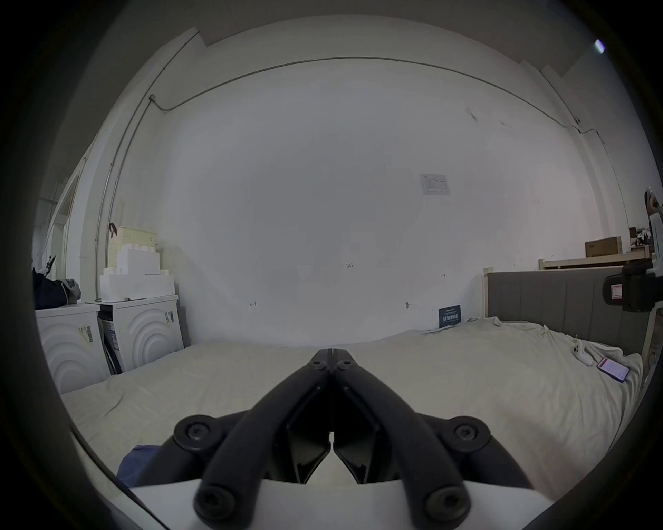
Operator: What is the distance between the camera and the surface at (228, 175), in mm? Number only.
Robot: 1231
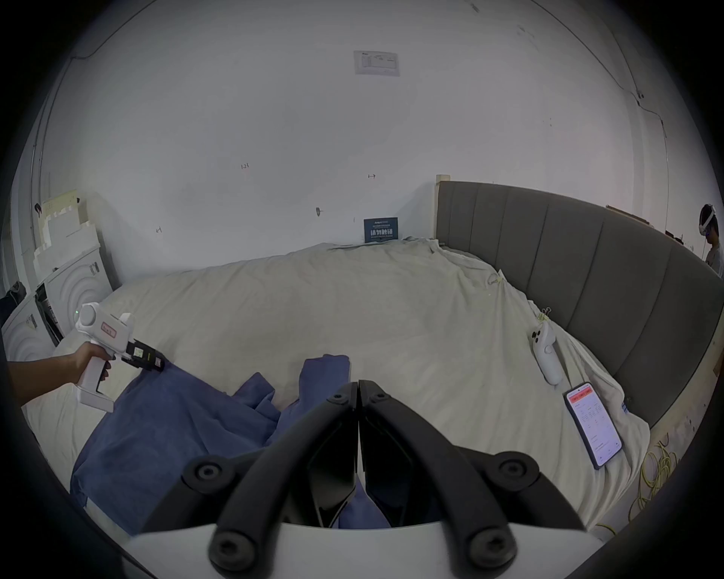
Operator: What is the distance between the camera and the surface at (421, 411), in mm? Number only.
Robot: 274
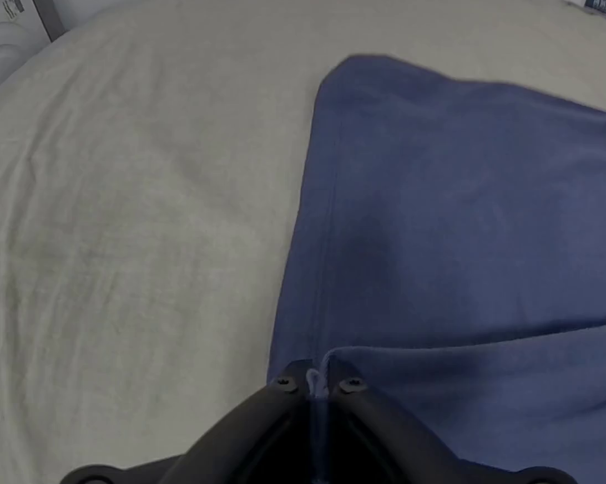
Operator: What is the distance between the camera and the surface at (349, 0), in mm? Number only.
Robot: 371
